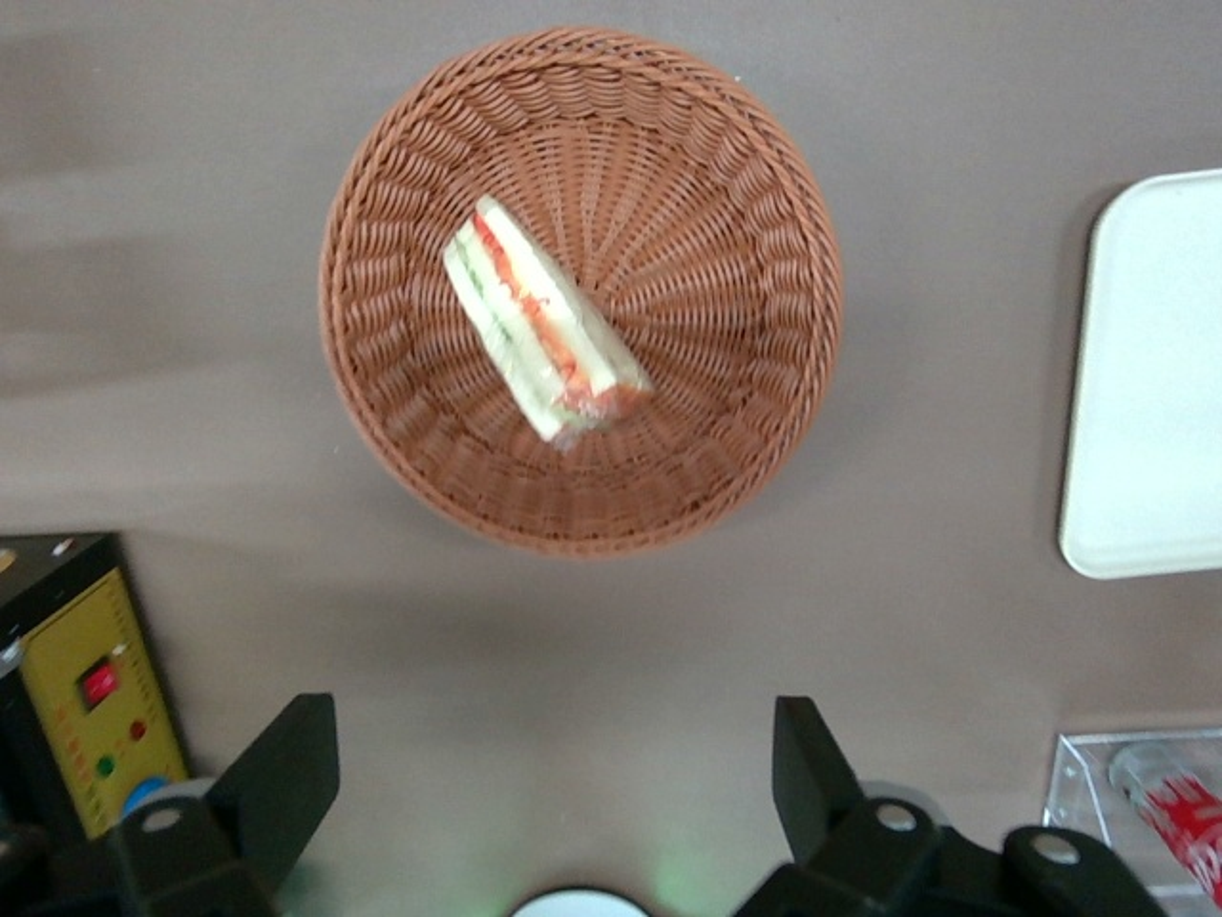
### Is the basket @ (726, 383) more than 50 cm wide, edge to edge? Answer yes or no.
No

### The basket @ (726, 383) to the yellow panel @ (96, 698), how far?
I'd say 46.7 cm.

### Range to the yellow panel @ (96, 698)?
Roughly 49.2 cm.

